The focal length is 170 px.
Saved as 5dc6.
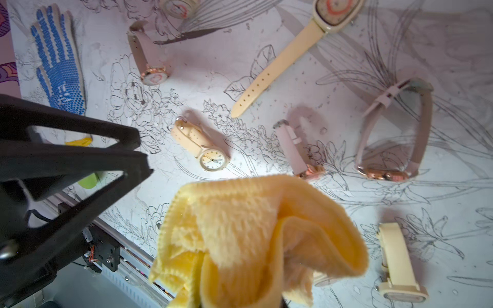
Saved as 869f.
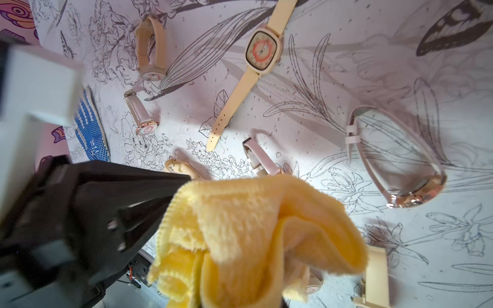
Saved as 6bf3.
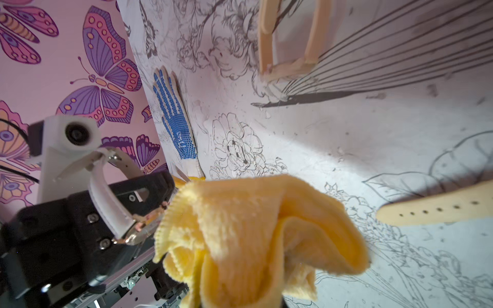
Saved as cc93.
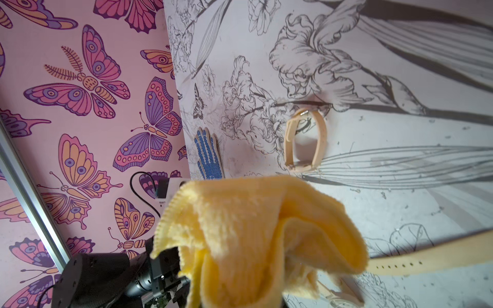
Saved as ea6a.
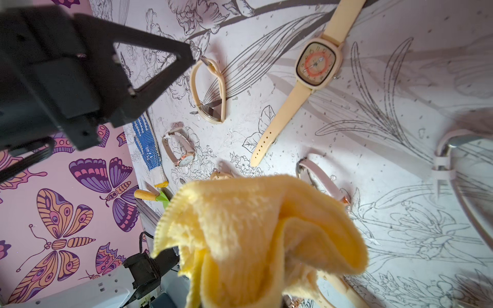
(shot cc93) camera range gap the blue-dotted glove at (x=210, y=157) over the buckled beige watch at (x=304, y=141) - 8.5 inches
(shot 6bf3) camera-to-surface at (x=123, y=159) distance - 5.5 inches
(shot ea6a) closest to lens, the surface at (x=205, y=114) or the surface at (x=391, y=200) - the surface at (x=391, y=200)
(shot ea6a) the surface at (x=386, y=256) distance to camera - 6.1 inches
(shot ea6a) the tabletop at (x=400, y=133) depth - 5.0 inches
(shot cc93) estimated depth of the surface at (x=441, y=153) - 4.8 inches
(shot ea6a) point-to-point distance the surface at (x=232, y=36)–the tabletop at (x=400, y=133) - 7.2 inches
